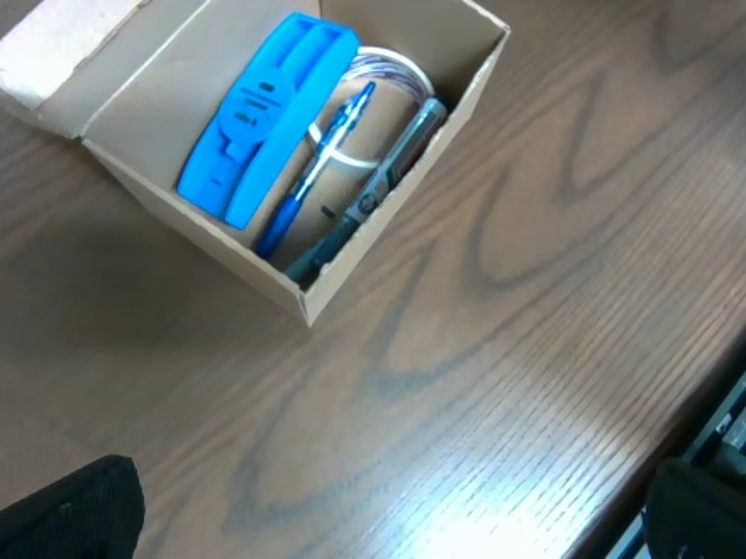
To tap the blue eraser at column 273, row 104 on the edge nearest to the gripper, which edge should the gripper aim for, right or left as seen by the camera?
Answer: Right
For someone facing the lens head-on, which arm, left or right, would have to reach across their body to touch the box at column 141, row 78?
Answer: Left
